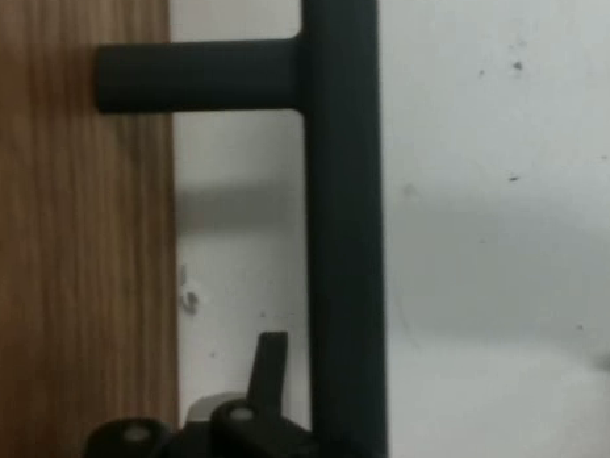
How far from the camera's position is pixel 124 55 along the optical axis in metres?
0.155

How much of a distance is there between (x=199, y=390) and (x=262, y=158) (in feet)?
0.221

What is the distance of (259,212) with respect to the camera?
0.222 meters

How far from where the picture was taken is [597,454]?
0.212 metres

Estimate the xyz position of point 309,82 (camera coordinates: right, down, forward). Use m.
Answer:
(0.001, -0.026, 0.141)

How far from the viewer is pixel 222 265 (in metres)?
0.224

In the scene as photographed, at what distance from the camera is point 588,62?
209mm

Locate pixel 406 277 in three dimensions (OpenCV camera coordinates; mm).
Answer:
(28, 13, 217)

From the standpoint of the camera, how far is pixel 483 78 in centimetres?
21.3

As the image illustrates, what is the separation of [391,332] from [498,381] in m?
0.032

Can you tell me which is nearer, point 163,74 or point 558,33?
point 163,74

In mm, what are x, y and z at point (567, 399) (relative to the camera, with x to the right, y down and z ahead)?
(70, 46, 213)

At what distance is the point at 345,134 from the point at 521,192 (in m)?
0.092

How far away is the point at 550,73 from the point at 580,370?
8.0cm

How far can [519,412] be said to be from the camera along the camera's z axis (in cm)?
21.4

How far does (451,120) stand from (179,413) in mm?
110

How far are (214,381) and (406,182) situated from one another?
77 millimetres

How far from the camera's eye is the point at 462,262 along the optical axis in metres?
0.215

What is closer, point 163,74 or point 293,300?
point 163,74

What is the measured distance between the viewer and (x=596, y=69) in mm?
209

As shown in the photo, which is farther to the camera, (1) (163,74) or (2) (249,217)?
(2) (249,217)
